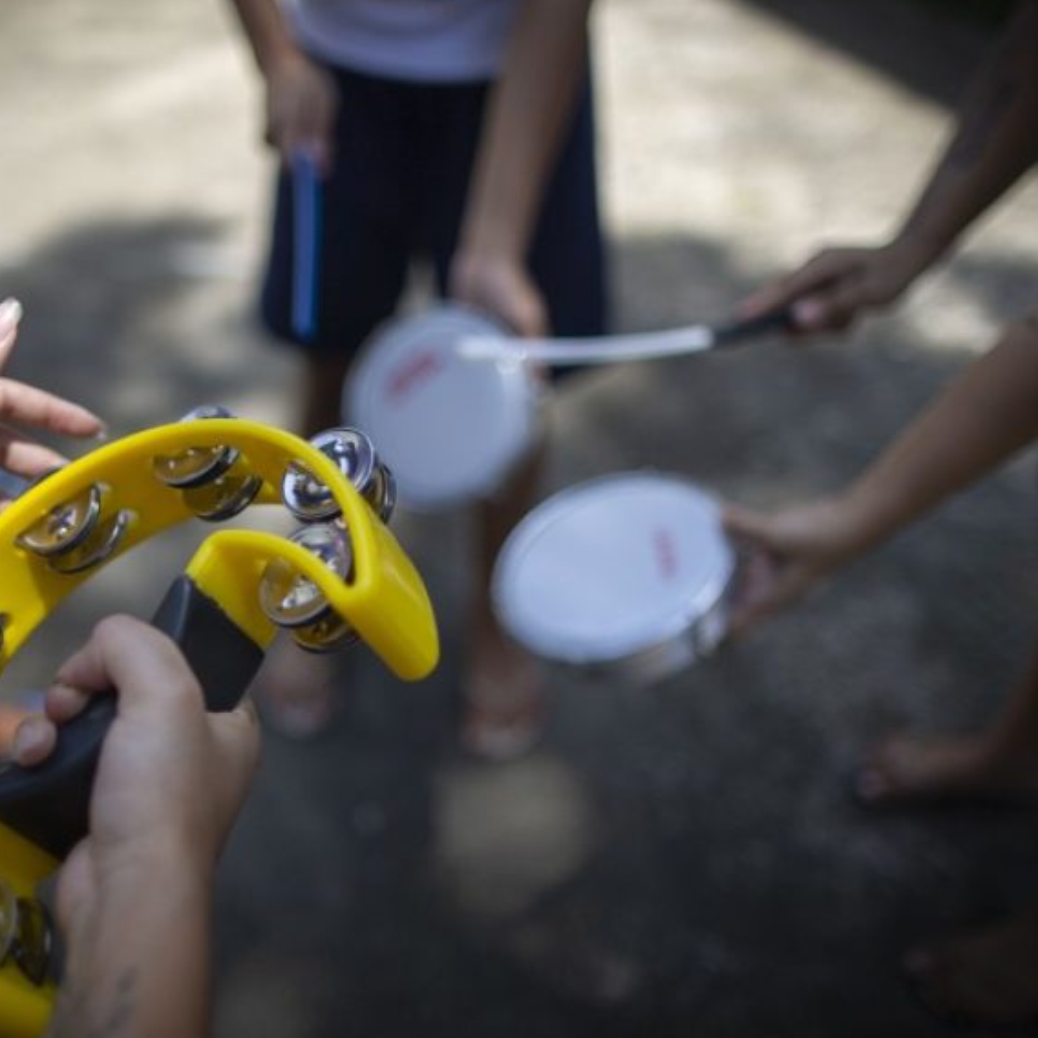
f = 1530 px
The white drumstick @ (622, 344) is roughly 13 millimetres across.
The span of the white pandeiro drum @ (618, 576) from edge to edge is 133 millimetres.
